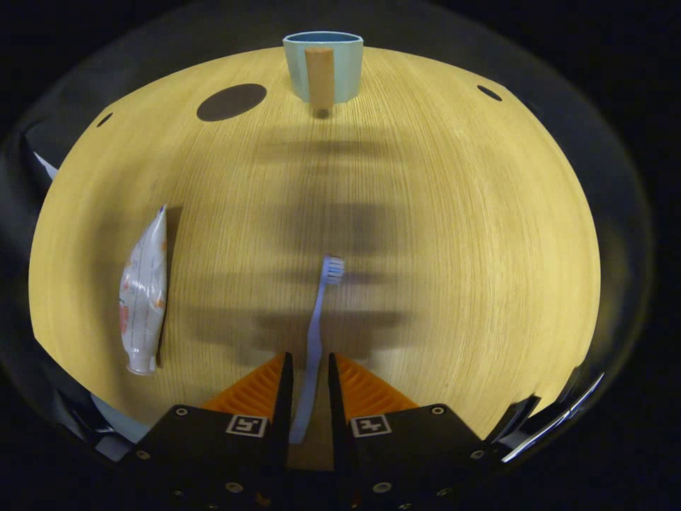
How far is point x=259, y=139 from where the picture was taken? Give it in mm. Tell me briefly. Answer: Approximately 184 millimetres.
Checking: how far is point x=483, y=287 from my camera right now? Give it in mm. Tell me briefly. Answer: 163 millimetres or so.
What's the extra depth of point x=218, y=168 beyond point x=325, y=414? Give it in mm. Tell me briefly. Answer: 42 millimetres farther.
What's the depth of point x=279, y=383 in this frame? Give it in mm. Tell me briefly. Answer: The camera is 98 millimetres from point x=279, y=383.
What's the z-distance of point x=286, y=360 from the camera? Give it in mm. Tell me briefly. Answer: Roughly 126 millimetres from the viewpoint.
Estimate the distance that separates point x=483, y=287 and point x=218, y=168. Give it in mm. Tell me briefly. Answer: Just about 263 millimetres.
